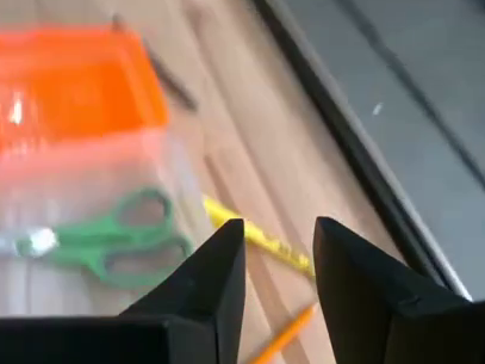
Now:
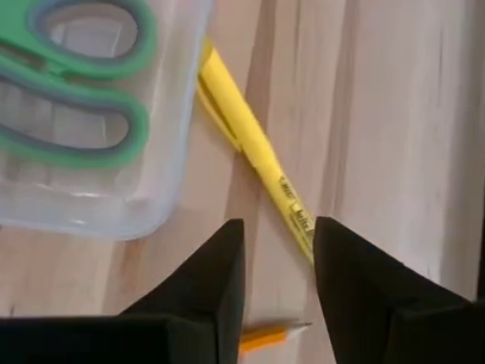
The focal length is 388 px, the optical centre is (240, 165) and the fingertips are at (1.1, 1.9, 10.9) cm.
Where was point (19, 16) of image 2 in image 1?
[111, 222]
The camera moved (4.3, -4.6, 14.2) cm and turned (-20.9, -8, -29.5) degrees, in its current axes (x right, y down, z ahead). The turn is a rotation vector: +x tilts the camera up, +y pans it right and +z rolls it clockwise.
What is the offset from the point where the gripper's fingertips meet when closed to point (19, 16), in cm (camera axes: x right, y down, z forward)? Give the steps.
Same point in image 1: (111, 222)
Lens distortion: small
Without the rotation = (111, 222) rotated by (20.9, 8, 29.5) degrees = (188, 27)
Parallax in x = 188 - 19 = 169 px
Pixels from centre = 188 - 240 = -52 px
Depth = (focal length · move right - pixels from centre · move ahead) / parallax = (388 · 4.3 - (-52) · 14.2) / 169 = (1668.4 - (-738.4)) / 169 = 2406.8 / 169 = 14.2 cm
Right of the camera ≈ -8.2 cm
Down from the camera ≈ -5.6 cm
Offset = (right, down, depth) - fingertips = (-8.2, -5.6, 14.2) - (1.1, 1.9, 10.9) = (-9.3, -7.5, 3.3) cm
Between the fingers? no
